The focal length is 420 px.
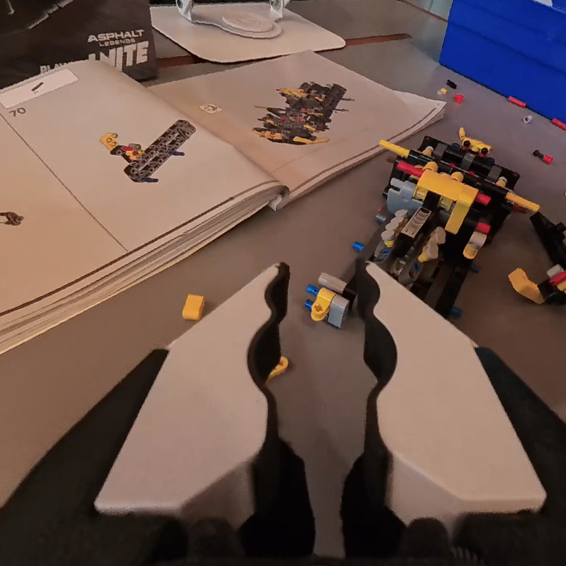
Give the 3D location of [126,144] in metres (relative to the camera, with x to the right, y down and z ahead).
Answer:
(-0.104, -0.093, 0.304)

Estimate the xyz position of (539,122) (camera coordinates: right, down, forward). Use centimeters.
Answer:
(31.0, -19.1, 48.0)

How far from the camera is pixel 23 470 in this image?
0.551 feet

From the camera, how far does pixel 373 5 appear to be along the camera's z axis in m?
0.743

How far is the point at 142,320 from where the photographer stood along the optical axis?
22.3 centimetres

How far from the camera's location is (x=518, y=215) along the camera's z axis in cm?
33.3

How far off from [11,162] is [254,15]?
41.1 centimetres

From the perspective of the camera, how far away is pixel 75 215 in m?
0.266

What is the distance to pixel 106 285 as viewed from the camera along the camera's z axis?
23.5 centimetres

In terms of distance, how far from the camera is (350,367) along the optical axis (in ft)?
0.704

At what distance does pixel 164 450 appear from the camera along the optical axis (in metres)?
0.072

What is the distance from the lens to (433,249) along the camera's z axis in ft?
0.749

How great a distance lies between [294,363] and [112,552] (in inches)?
6.21

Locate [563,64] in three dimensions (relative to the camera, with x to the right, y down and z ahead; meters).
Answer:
(0.322, -0.248, 0.456)
